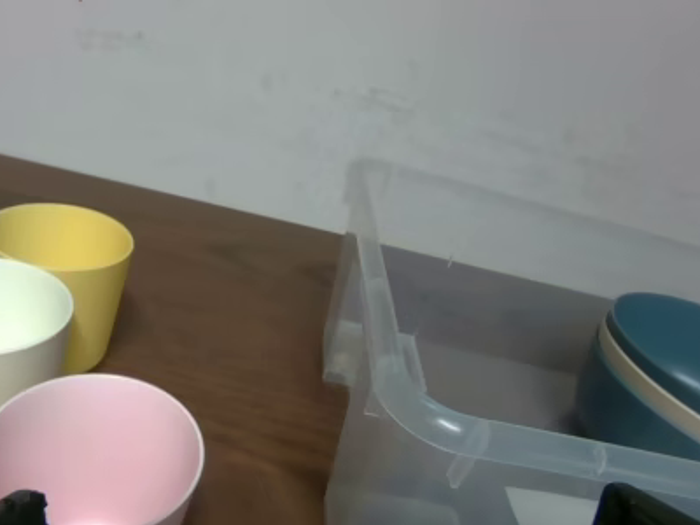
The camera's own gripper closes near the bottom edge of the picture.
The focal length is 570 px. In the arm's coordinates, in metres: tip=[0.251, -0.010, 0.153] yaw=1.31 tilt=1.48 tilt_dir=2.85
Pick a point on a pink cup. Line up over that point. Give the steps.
Pink cup: at (90, 440)
Spot straight below the gripper: below the picture
Offset right in the picture ≈ -0.064 m
Offset up in the picture ≈ 0.110 m
Picture right, in the arm's axes = (cos(yaw), sin(yaw)) = (cos(1.31), sin(1.31)) = (0.258, 0.966)
Picture up, in the arm's axes = (-sin(yaw), cos(yaw)) = (-0.966, 0.258)
Move = offset right × picture right + offset up × picture up = -0.064 × (0.258, 0.966) + 0.110 × (-0.966, 0.258) = (-0.123, -0.033) m
New position = tip + move = (0.251, -0.010) + (-0.123, -0.033) = (0.128, -0.043) m
Length of the move = √((-0.123)² + (-0.033)²) = 0.127 m
Lined up to begin with (within 0.02 m)? 0.127 ≥ 0.02, so no
